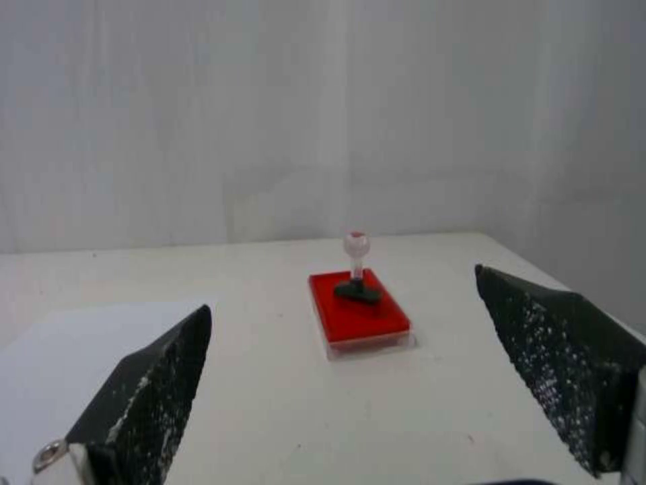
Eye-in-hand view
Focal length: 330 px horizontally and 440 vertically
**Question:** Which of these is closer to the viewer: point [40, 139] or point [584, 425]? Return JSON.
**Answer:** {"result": "point [584, 425]"}

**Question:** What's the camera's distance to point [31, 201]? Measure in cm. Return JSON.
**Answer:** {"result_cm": 58.5}

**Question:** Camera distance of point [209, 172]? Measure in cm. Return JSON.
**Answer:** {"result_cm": 58.9}

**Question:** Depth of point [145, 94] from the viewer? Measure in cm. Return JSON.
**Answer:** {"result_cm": 55.2}

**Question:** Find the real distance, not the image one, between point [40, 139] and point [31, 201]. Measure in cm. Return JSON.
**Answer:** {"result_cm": 9.1}

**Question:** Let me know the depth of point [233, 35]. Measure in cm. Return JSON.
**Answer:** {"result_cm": 53.7}

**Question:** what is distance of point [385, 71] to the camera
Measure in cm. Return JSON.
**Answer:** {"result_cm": 56.5}

